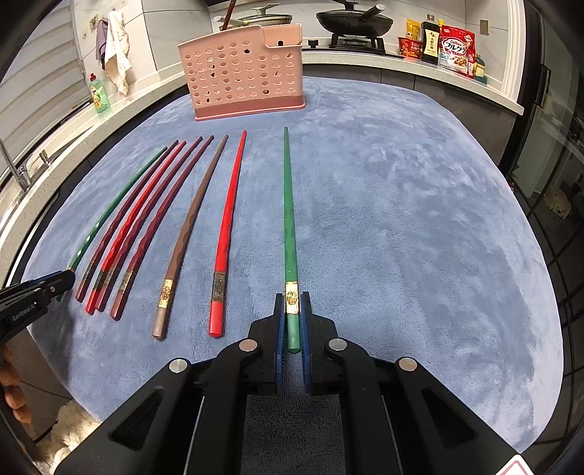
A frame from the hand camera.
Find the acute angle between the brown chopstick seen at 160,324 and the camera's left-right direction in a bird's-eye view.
approximately 81°

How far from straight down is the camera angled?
approximately 38°

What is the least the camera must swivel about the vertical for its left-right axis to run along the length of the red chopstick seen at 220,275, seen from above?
approximately 90°

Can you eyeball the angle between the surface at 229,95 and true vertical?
approximately 2°

